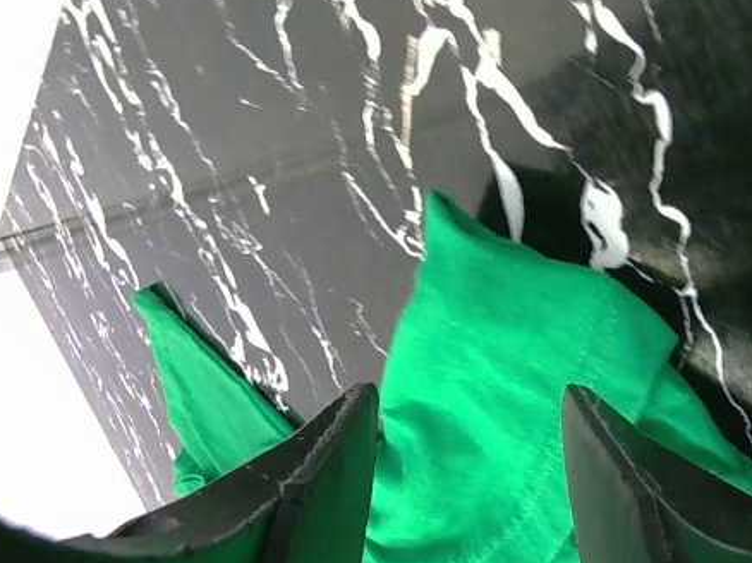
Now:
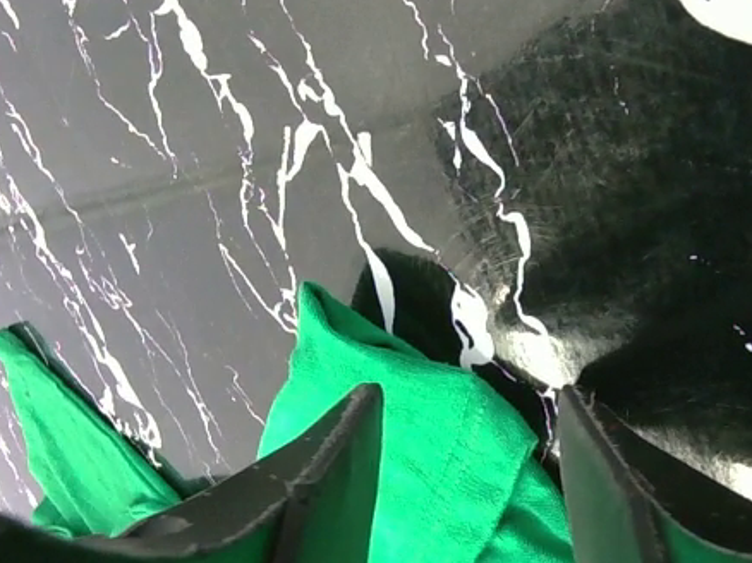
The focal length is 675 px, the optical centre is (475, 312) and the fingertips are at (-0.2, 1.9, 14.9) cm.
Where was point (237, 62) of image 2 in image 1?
out of view
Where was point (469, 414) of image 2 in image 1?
[601, 318]
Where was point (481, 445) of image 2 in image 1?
[614, 351]
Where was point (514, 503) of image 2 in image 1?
[648, 413]
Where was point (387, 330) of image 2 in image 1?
[514, 239]
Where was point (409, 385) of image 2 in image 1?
[538, 289]
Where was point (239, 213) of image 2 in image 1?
[364, 137]
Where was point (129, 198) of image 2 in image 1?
[260, 140]
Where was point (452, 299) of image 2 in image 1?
[583, 199]
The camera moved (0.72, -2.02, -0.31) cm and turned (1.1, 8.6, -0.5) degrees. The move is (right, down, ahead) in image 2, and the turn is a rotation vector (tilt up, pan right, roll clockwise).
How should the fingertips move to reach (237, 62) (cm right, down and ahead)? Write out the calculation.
Match in image 1: out of view, so can't triangulate
Depth by eye ≈ 17.6 cm
Right of the camera = (x - centre x) × depth / focal length = (237 - 475) × 17.6 / 675 = -6.2 cm
Down from the camera = (y - centre y) × depth / focal length = (62 - 312) × 17.6 / 675 = -6.5 cm
Offset = (right, down, depth) - fingertips = (-6.2, -6.5, 17.6) - (-0.2, 1.9, 14.9) = (-6.0, -8.4, 2.7) cm
Would closing now pinch that exact spot? no
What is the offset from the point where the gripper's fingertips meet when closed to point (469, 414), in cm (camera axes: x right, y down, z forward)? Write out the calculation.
Match in image 1: (601, 318)
Lens distortion: small
Corrected for the turn = (601, 318) rotated by (-1.1, -8.6, 0.5) degrees = (498, 331)
Parallax in y = 331 - 414 = -83 px
Pixels from centre = 331 - 312 = 19 px
Depth = (focal length × move down - pixels from centre × move ahead) / parallax = (675 × (-2.02) - 19 × (-0.31)) / (-83) = (-1363.5 - (-5.89)) / (-83) = -1357.61 / (-83) = 16.4 cm
Right of the camera = (x - centre x) × depth / focal length = (469 - 475) × 16.4 / 675 = -0.1 cm
Down from the camera = (y - centre y) × depth / focal length = (414 - 312) × 16.4 / 675 = 2.5 cm
Offset = (right, down, depth) - fingertips = (-0.1, 2.5, 16.4) - (-0.2, 1.9, 14.9) = (0.1, 0.6, 1.5) cm
Would closing now pinch that exact spot? maybe
